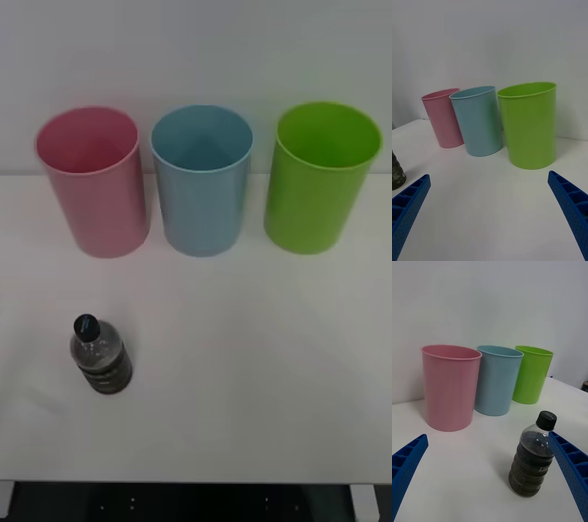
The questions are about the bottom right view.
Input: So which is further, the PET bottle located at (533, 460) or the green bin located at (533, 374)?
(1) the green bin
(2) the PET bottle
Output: (1)
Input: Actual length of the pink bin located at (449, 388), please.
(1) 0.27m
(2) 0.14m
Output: (1)
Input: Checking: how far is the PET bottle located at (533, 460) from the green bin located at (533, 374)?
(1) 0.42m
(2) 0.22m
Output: (1)
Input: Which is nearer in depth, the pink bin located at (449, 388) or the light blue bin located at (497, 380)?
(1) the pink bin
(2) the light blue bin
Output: (1)
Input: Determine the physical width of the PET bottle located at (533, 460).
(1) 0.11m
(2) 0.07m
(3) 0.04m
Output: (2)
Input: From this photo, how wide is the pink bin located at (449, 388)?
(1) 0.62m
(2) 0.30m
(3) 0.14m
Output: (3)
